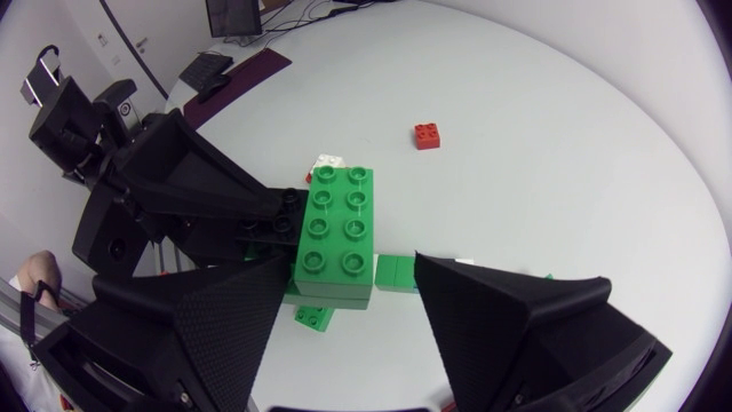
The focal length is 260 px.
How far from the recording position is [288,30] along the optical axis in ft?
2.657

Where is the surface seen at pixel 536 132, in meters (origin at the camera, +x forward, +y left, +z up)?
(0.322, -0.278, 0.093)

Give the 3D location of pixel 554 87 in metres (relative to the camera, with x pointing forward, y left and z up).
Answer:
(0.363, -0.382, 0.203)

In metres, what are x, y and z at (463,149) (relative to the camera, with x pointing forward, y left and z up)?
(0.338, -0.150, 0.061)

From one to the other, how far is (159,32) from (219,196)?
2.787 meters

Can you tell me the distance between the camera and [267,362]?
243 millimetres

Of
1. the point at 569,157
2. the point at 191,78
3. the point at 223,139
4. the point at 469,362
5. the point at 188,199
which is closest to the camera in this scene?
the point at 469,362

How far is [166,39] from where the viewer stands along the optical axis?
1677 millimetres

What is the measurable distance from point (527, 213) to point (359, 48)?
0.529 m

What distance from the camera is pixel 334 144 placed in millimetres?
400

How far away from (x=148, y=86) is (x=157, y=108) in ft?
0.910

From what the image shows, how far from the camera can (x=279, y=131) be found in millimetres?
459

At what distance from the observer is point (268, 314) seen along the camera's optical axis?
0.081 metres

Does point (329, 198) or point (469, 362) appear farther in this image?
point (329, 198)

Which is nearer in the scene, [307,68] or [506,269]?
[506,269]

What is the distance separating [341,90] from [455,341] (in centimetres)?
48.2

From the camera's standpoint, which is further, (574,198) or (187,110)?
(187,110)

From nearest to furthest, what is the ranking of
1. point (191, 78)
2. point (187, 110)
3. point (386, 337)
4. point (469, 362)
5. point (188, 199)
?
1. point (469, 362)
2. point (188, 199)
3. point (386, 337)
4. point (187, 110)
5. point (191, 78)

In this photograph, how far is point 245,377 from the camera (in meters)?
0.061

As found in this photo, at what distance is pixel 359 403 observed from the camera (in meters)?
0.200

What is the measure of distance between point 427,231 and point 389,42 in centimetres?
49.4

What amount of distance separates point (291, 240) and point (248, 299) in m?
0.042

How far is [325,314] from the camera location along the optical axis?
247 mm
